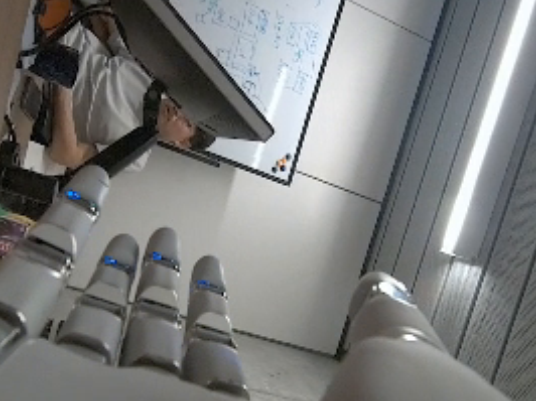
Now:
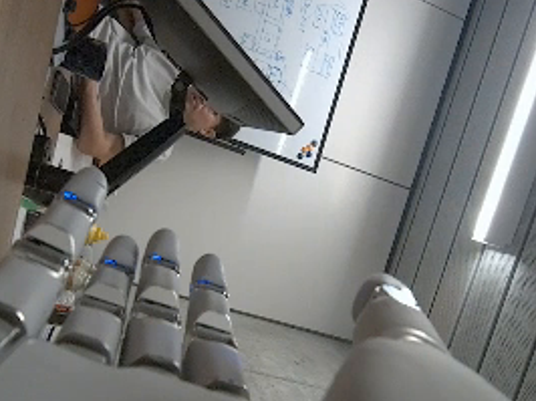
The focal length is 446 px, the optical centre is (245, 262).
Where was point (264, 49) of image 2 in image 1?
[239, 64]
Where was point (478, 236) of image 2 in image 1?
[447, 249]
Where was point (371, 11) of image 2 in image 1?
[343, 30]
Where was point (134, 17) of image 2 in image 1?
[108, 26]
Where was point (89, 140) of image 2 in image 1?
[61, 148]
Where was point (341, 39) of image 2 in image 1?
[314, 56]
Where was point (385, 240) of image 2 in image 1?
[358, 254]
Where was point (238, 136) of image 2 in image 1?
[213, 147]
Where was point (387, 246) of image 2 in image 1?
[360, 260]
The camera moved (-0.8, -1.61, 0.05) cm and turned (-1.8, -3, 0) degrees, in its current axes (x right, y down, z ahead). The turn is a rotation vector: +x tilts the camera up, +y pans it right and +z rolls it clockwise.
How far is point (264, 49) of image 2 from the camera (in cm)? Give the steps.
In image 1: (239, 64)
Lens distortion: small, but non-square pixels can throw off triangulation
Estimated depth ≈ 200.2 cm
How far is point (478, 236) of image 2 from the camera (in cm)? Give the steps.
In image 1: (447, 249)
Lens distortion: small
Without the rotation = (447, 249) rotated by (1.8, 3, 0) degrees = (476, 234)
Shift in x = 476 − 478 = -2 px, too small to triangulate
Estimated depth ≈ 180.3 cm
